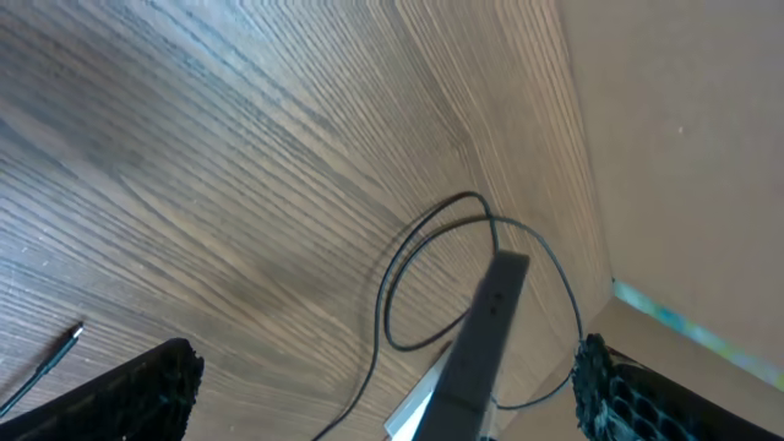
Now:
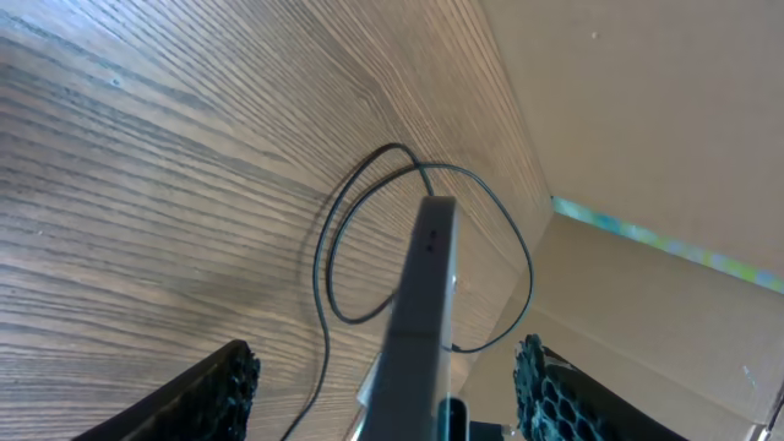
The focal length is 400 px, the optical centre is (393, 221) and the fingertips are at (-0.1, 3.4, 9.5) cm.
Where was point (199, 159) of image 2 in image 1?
[316, 170]
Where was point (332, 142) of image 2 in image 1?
[421, 180]
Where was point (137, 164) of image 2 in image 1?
[273, 165]
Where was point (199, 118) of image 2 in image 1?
[326, 138]
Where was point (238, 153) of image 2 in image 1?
[346, 172]
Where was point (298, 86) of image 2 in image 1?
[406, 128]
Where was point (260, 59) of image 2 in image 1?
[383, 101]
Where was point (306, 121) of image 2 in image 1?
[405, 158]
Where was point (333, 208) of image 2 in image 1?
[409, 238]
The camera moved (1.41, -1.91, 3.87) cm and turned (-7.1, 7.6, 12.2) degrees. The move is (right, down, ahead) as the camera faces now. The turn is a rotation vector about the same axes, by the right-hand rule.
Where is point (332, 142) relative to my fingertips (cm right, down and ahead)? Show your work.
Same point in image 1: (421, 180)
Lens distortion: small
Without the rotation = (421, 180) rotated by (7.1, -7.6, -12.2) degrees = (353, 130)
Disparity in x = 353 − 332 = 21 px
Pixels from centre = 353 − 393 = -40 px
Depth = (focal length × move right − pixels from centre × move ahead) ÷ disparity = (400 × 1.41 − (-40) × 3.87) ÷ 21 = (564 − (-154.8)) ÷ 21 = 718.8 ÷ 21 = 34.2 cm
Right of the camera = (x − centre x) × depth ÷ focal length = (332 − 393) × 34.2 ÷ 400 = -5.2 cm
Down from the camera = (y − centre y) × depth ÷ focal length = (142 − 221) × 34.2 ÷ 400 = -6.8 cm
Offset = (right, down, depth) − fingertips = (-5.2, -6.8, 34.2) − (-0.1, 3.4, 9.5) = (-5.1, -10.2, 24.7) cm
Between the fingers? no
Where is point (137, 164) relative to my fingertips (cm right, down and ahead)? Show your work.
Same point in image 1: (273, 165)
Lens distortion: small
Without the rotation = (273, 165) rotated by (7.1, -7.6, -12.2) degrees = (194, 144)
Disparity in x = 194 − 137 = 57 px
Pixels from centre = 194 − 393 = -199 px
Depth = (focal length × move right − pixels from centre × move ahead) ÷ disparity = (400 × 1.41 − (-199) × 3.87) ÷ 57 = (564 − (-770.13)) ÷ 57 = 1334.13 ÷ 57 = 23.4 cm
Right of the camera ≈ -15.2 cm
Down from the camera ≈ -3.3 cm
Offset = (right, down, depth) − fingertips = (-15.2, -3.3, 23.4) − (-0.1, 3.4, 9.5) = (-15.1, -6.7, 13.9) cm
Between the fingers? no
